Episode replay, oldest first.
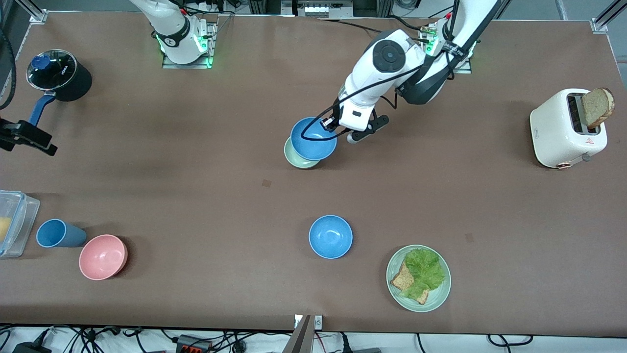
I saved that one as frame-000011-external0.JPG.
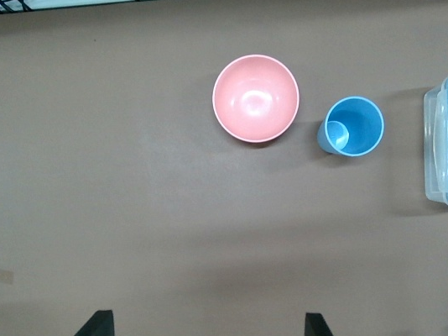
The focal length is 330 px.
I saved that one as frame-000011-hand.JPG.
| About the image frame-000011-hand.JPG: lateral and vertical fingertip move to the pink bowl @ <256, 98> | Right by 0.05 metres and up by 0.19 metres. |
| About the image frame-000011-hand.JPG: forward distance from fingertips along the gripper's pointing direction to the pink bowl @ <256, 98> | 0.41 metres. |
